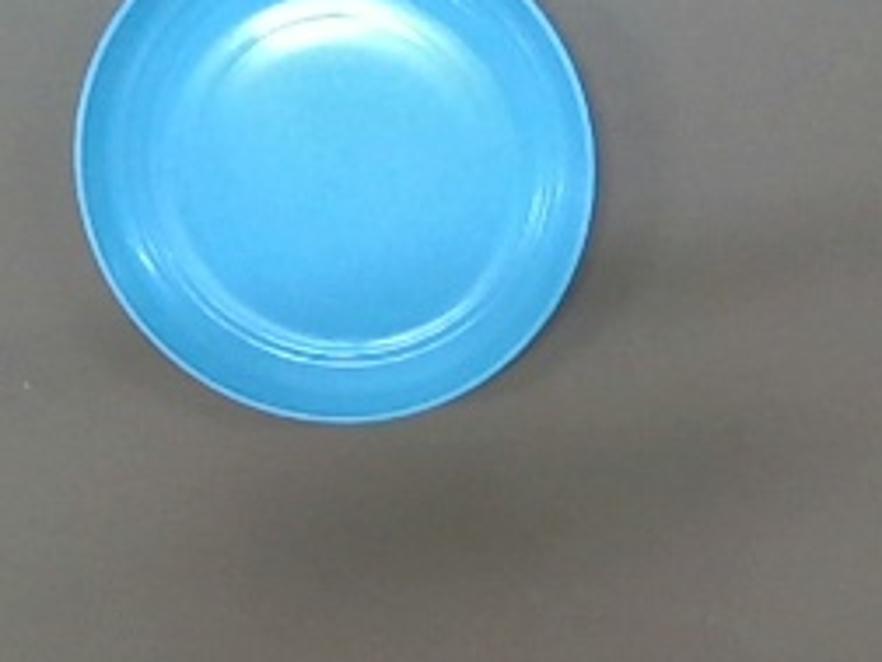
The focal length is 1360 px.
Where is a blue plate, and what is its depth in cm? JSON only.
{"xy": [337, 159], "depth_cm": 53.4}
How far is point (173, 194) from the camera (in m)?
0.53
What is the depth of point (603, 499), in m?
0.58
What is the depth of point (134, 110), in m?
0.52
